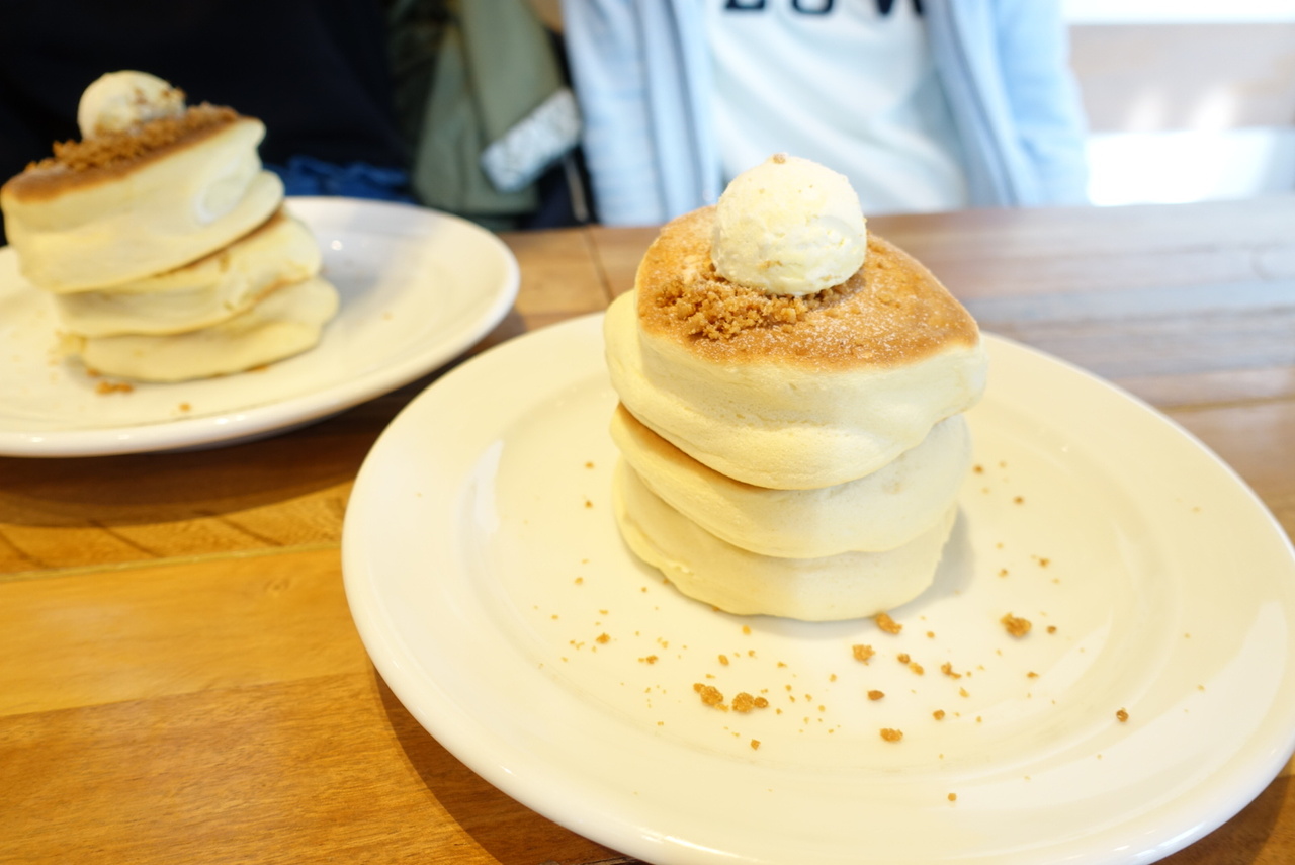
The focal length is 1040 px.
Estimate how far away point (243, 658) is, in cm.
30.3
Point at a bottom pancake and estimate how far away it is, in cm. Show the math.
Location: (773, 574)
Endpoints: (620, 532), (924, 590)
Span in pixels = √((924 - 620)² + (590 - 532)²) = 309 px
True span ≈ 9.5 cm
Depth = focal length × true span / span in pixels = 1040 × 9.5 / 309 = 32.0 cm
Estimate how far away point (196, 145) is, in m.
0.430
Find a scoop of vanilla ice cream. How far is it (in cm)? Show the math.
Location: (789, 228)
Endpoints: (715, 231), (865, 226)
Span in pixels = √((865 - 715)² + (231 - 226)²) = 150 px
True span ≈ 4.2 cm
Depth = focal length × true span / span in pixels = 1040 × 4.2 / 150 = 29.1 cm
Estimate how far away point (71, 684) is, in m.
0.293
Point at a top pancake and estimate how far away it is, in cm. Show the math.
Location: (794, 324)
Endpoints: (636, 287), (978, 332)
Span in pixels = √((978 - 636)² + (332 - 287)²) = 345 px
True span ≈ 9.8 cm
Depth = focal length × true span / span in pixels = 1040 × 9.8 / 345 = 29.5 cm
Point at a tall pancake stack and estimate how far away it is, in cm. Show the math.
Location: (791, 403)
Endpoints: (768, 162), (810, 616)
Span in pixels = √((810 - 768)² + (616 - 162)²) = 456 px
True span ≈ 13.2 cm
Depth = focal length × true span / span in pixels = 1040 × 13.2 / 456 = 30.1 cm
